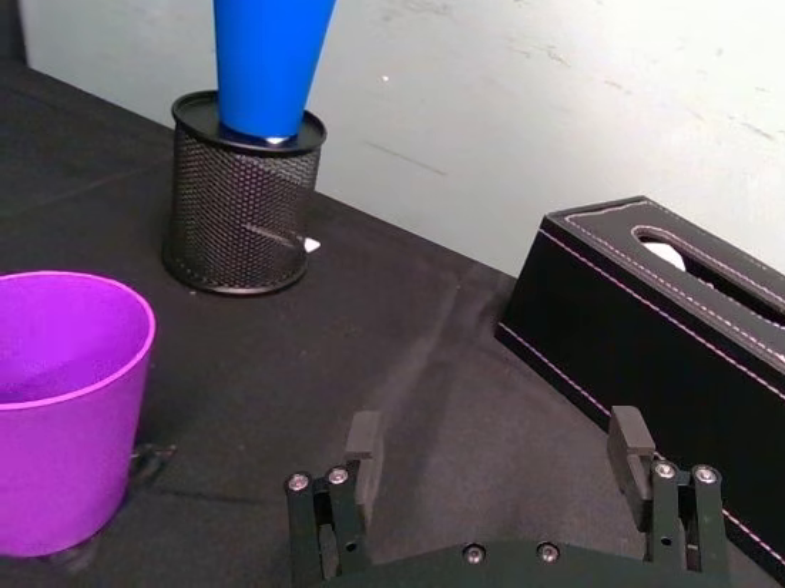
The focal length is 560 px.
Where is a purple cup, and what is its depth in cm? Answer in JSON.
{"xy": [64, 403], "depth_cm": 14.7}
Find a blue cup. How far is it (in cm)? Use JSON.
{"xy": [268, 47], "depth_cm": 27.9}
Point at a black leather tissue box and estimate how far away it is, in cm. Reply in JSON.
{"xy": [698, 318], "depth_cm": 27.8}
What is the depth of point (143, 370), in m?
0.18
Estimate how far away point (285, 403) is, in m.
0.28
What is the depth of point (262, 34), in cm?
27.5
